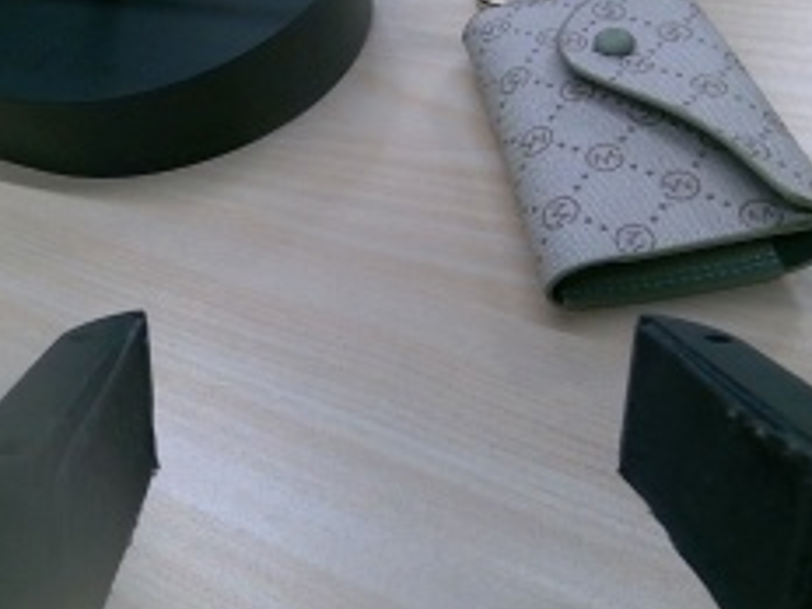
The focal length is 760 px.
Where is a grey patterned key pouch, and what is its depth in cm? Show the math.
Pixel: (673, 197)
Opposite edges: (512, 176), (761, 94)
Span in pixels = √((761 − 512)² + (176 − 94)²) = 262 px
Real span ≈ 6.1 cm
Depth = focal length × real span / span in pixels = 760 × 6.1 / 262 = 17.7 cm
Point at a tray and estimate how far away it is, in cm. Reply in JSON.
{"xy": [82, 36], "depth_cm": 28.6}
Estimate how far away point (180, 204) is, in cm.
22.6
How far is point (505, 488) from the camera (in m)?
0.16
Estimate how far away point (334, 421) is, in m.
0.17
